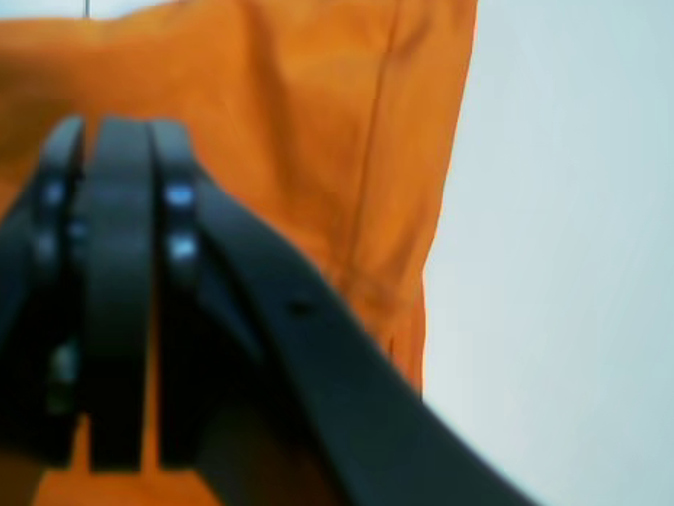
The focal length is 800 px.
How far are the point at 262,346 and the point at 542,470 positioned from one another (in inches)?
7.21

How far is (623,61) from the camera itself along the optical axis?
0.834ft

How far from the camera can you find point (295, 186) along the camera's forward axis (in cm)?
22.4

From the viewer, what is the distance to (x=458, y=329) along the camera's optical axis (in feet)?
0.787

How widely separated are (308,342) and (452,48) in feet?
0.569

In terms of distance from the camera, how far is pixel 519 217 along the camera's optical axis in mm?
245

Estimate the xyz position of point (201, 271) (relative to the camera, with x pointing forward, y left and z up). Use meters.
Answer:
(0.092, 0.016, -0.002)

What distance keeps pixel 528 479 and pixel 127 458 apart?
173 mm

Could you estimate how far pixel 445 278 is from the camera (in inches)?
9.42

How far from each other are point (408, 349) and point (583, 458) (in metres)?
0.058

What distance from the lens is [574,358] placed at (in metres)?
0.247

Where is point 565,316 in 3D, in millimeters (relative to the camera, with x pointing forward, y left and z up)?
(247, -61, -18)

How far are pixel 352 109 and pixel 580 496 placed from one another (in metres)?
0.126

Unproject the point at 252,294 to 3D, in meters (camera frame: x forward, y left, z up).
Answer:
(0.085, 0.009, -0.004)

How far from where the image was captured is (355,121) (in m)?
0.225

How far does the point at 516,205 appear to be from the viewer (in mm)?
245

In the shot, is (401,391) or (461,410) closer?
(401,391)

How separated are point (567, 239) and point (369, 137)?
64mm

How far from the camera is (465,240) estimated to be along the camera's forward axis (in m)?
0.241
